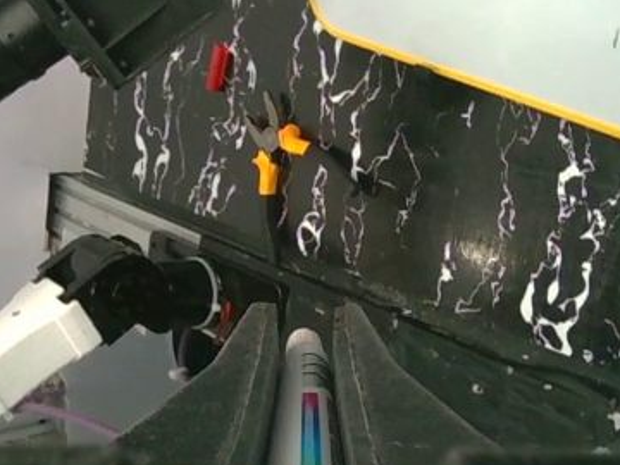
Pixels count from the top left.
Q1. Depth to point (453, 164), please. Report lengths in centimeters.
A1. 50.2 centimetres

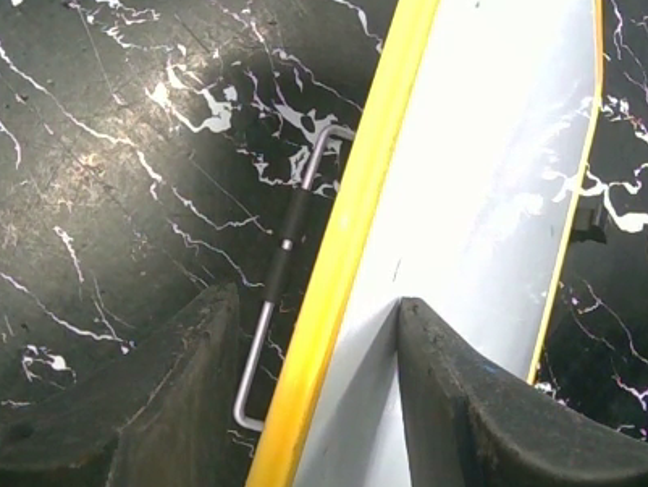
Q2. Depth to point (445, 230), please. Report lengths in centimeters.
A2. 15.9 centimetres

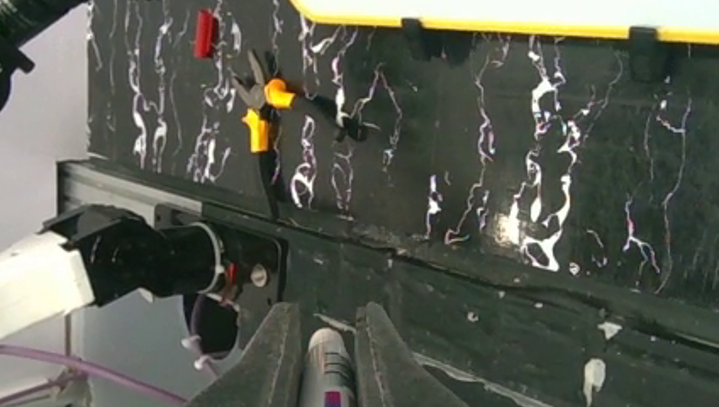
Q3. Depth to point (577, 268), please. Report lengths in centimeters.
A3. 43.7 centimetres

